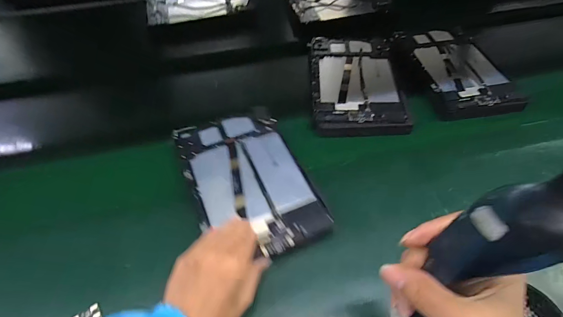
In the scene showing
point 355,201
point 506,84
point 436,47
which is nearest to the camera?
point 355,201

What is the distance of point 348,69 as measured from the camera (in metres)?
0.565

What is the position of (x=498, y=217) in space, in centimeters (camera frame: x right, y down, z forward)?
(10.7, 2.9, 14.2)

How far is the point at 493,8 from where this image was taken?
811mm

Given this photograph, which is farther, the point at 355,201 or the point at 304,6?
the point at 304,6

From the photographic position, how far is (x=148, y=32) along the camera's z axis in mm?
746

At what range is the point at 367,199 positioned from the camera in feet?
1.325

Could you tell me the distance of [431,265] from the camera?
195mm

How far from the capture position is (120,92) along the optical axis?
29.60 inches

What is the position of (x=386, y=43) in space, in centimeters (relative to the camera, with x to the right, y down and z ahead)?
(21.0, -22.6, 60.3)

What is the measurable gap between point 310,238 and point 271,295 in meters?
0.076

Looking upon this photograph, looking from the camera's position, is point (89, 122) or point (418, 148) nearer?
point (418, 148)

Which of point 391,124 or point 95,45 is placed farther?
point 95,45

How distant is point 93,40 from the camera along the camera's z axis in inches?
29.38

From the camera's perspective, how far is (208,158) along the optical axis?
1.431ft

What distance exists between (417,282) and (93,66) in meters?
0.817

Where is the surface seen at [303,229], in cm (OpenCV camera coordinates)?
(2.7, 8.5, 35.8)

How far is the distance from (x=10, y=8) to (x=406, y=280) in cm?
104.2

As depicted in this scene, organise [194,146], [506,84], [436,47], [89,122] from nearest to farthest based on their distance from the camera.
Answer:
1. [194,146]
2. [506,84]
3. [436,47]
4. [89,122]

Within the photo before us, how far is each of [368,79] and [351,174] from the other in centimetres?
20.5

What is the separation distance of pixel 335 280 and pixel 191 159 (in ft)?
0.827

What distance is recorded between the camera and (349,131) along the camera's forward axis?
48.1 centimetres

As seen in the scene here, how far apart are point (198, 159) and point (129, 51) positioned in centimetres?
47.5
